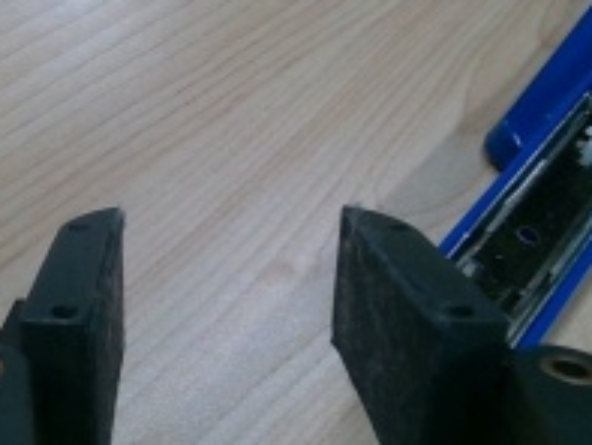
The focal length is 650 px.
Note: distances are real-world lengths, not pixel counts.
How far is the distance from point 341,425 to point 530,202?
65 millimetres

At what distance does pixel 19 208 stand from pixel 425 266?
0.405ft

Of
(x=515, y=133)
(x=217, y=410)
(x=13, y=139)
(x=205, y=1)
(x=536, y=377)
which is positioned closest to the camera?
(x=536, y=377)

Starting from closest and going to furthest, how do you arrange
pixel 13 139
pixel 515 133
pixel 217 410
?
pixel 217 410 → pixel 13 139 → pixel 515 133

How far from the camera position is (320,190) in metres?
0.19

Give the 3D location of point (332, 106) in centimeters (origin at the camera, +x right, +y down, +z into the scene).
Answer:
(1.0, -3.6, 21.2)

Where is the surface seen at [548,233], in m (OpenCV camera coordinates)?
(0.053, 0.002, 0.153)

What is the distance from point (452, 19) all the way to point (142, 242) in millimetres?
143

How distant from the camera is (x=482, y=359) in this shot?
0.08m

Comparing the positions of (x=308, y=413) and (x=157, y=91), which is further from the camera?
(x=157, y=91)

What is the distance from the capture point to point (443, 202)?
7.74 inches

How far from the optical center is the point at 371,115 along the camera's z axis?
0.21 m

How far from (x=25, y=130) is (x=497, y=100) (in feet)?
0.49

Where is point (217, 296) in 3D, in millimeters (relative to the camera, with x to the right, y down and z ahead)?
(-20, 19, 167)

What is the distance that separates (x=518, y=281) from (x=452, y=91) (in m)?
0.10

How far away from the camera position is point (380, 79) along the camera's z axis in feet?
0.73

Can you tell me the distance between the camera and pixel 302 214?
0.19 meters

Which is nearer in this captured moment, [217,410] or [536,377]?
[536,377]

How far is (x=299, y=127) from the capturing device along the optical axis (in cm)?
20.4

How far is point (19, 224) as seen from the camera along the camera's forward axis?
0.547 feet

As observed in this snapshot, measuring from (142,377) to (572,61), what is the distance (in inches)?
6.47

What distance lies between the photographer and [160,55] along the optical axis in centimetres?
21.3
